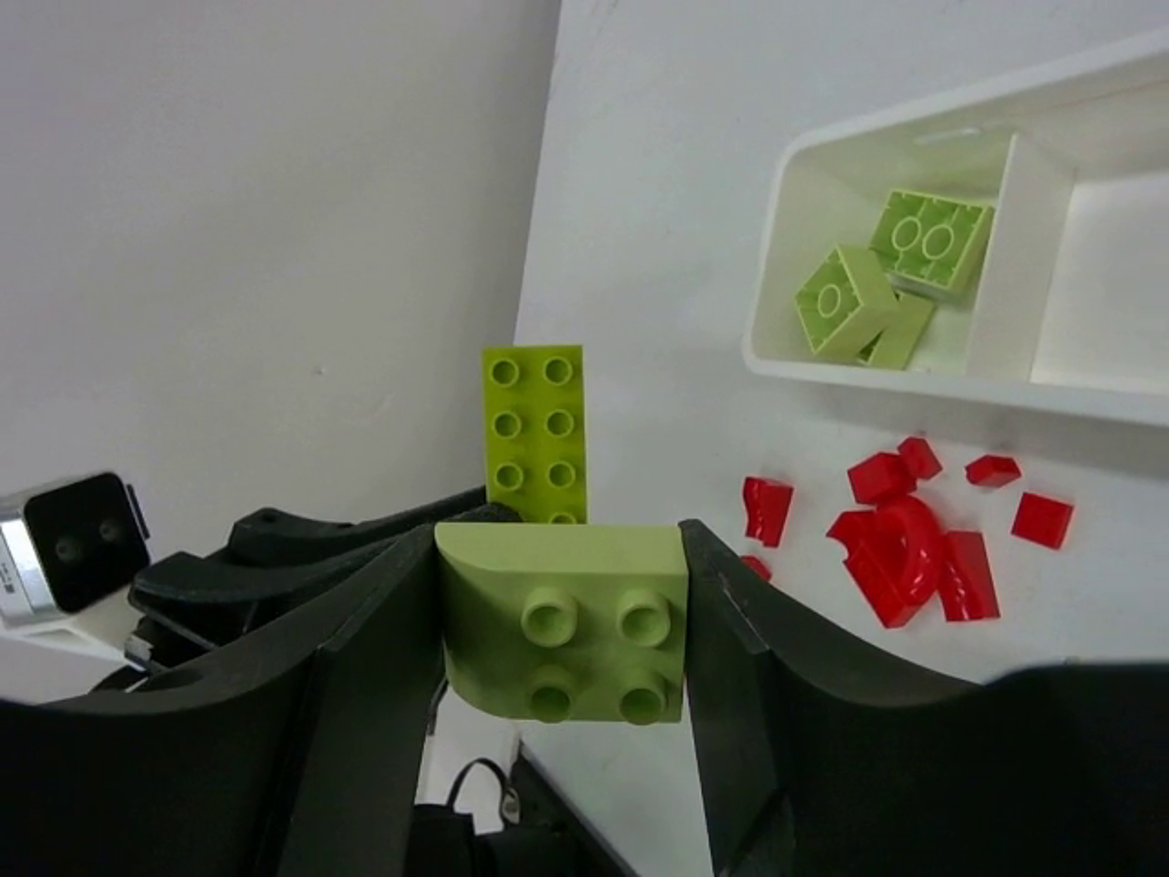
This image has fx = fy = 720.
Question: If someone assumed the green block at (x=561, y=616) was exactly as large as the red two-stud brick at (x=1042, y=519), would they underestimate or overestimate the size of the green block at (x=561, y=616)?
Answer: underestimate

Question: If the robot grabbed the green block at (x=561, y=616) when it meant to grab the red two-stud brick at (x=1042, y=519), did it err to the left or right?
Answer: left

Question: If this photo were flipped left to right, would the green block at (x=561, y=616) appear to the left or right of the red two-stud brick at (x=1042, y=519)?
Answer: right

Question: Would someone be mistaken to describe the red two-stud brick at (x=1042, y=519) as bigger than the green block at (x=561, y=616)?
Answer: yes

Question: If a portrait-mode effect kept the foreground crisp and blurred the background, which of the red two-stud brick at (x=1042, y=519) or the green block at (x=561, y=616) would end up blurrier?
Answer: the red two-stud brick

